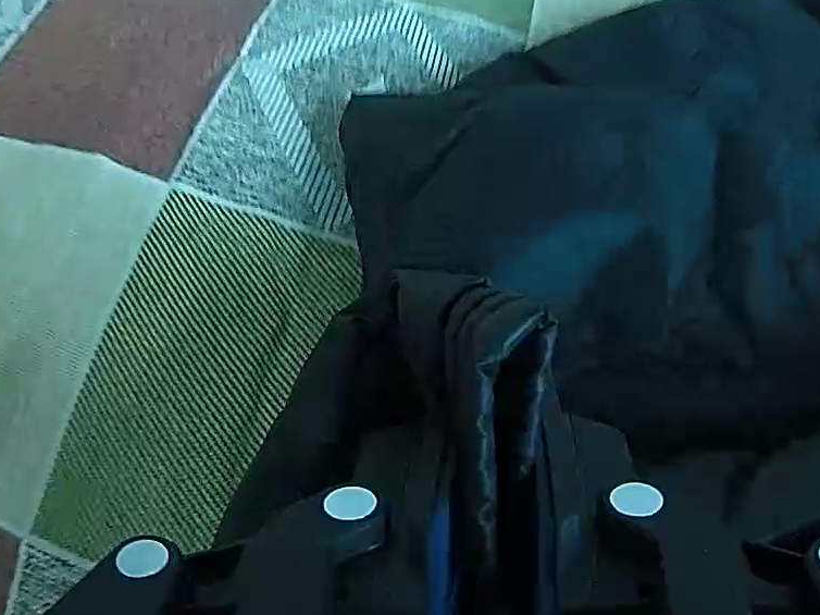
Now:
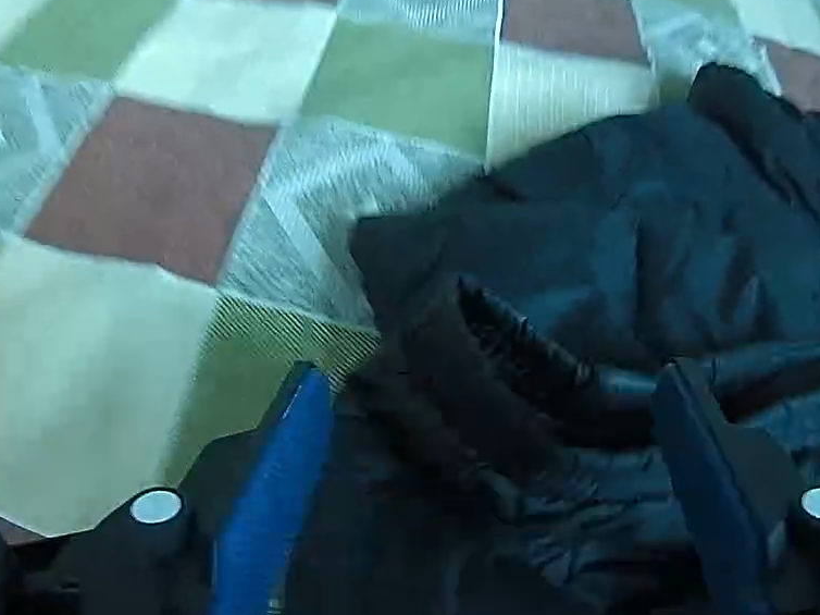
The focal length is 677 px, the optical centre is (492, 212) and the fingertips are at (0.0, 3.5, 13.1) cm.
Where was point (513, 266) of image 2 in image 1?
[544, 169]
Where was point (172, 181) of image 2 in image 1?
[139, 52]
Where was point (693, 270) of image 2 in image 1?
[790, 188]
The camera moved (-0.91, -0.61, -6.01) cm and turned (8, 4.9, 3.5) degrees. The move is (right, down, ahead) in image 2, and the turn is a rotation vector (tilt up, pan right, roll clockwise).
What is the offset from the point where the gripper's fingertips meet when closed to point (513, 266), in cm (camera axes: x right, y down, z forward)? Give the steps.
Same point in image 1: (544, 169)
Lens distortion: small
With the camera's turn undone = (544, 169) rotated by (-8, -4.9, -3.5) degrees = (486, 262)
Parallax in x = 486 - 513 = -27 px
Pixels from centre = 486 - 492 = -6 px
Depth = (focal length * move right - pixels from centre * move ahead) / parallax = (677 * (-0.91) - (-6) * (-6.01)) / (-27) = (-616.07 - 36.06) / (-27) = -652.13 / (-27) = 24.2 cm
Right of the camera = (x - centre x) * depth / focal length = (513 - 492) * 24.2 / 677 = 0.8 cm
Down from the camera = (y - centre y) * depth / focal length = (266 - 212) * 24.2 / 677 = 1.9 cm
Offset = (right, down, depth) - fingertips = (0.8, 1.9, 24.2) - (0.0, 3.5, 13.1) = (0.8, -1.6, 11.1) cm
Would closing now pinch that exact spot? no
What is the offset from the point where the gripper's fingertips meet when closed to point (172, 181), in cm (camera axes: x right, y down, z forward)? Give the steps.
Same point in image 1: (139, 52)
Lens distortion: too large to triangulate
Depth ≈ 26.7 cm
Right of the camera ≈ -13.8 cm
Down from the camera ≈ -1.4 cm
Offset = (right, down, depth) - fingertips = (-13.8, -1.4, 26.7) - (0.0, 3.5, 13.1) = (-13.8, -4.9, 13.6) cm
Would closing now pinch that exact spot? no
